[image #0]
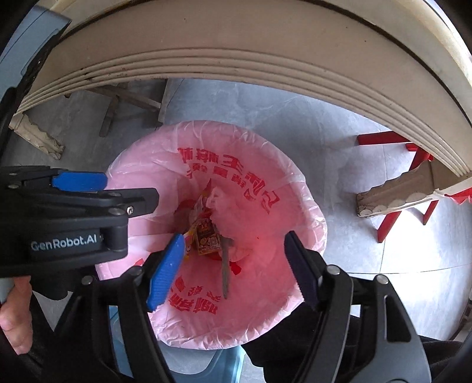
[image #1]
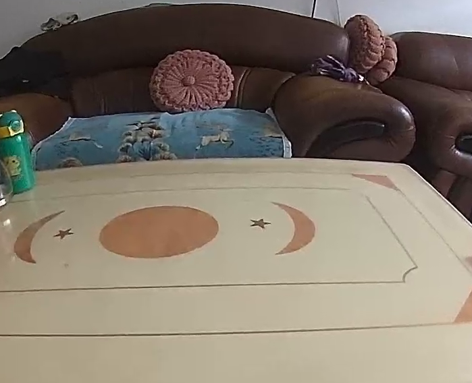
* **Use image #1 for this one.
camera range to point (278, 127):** 1573 mm
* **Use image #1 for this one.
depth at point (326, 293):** 559 mm
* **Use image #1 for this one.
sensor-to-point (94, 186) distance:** 937 mm
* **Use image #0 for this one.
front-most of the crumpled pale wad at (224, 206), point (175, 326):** Point (175, 326)
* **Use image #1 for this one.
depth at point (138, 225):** 749 mm
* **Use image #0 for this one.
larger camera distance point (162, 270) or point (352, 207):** Point (352, 207)
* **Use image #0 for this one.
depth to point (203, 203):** 327 mm
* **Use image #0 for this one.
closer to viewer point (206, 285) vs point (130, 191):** Point (130, 191)
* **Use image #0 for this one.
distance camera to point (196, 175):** 285 mm
